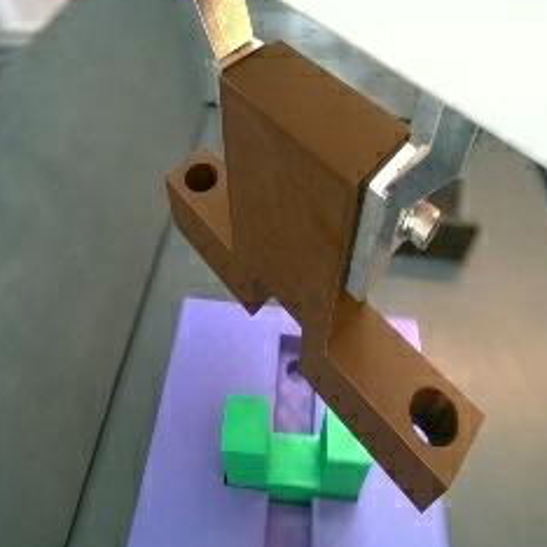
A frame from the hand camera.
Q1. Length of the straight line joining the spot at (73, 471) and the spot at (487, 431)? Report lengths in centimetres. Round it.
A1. 39

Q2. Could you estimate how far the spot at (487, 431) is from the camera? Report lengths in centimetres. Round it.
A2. 35

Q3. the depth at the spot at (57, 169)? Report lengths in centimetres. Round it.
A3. 39

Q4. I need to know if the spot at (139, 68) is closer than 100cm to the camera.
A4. yep

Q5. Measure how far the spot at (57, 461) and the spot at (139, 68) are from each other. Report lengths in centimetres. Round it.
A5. 40

